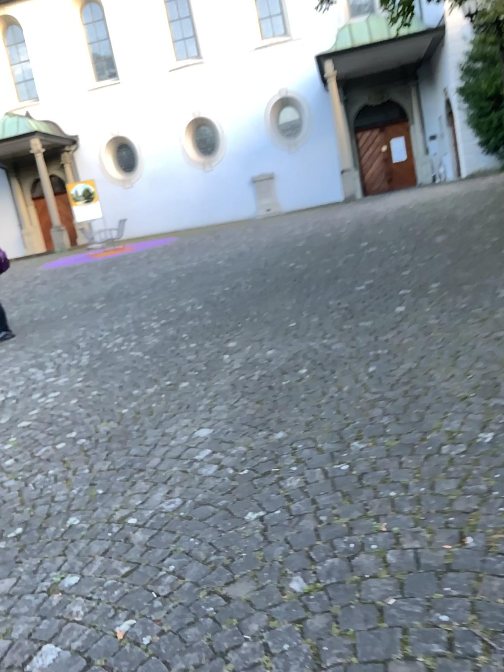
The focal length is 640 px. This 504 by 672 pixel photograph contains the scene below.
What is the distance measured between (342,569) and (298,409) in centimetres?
142

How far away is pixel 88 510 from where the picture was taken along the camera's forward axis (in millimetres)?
2755

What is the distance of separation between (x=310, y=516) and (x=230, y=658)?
0.69 meters

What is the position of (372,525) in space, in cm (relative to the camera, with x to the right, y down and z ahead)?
(41, 64, 215)

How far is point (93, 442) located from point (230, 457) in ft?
3.18

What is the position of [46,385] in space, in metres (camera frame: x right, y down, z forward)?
(-1.59, 0.39, 4.97)

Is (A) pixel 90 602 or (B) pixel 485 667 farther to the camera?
(A) pixel 90 602

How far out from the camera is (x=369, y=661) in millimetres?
1579

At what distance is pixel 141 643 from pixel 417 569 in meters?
0.83

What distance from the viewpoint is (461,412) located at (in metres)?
2.84

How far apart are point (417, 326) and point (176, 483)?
2.23m

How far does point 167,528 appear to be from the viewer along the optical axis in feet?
8.05

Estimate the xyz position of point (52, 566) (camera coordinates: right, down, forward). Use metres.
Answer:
(-0.74, 0.86, 2.38)

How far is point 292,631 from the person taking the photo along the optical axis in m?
1.74

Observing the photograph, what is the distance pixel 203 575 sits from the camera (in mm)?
2101

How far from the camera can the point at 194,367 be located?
14.8ft

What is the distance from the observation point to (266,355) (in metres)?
4.44

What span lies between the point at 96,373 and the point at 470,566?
3608 mm

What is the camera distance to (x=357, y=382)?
3.53 m
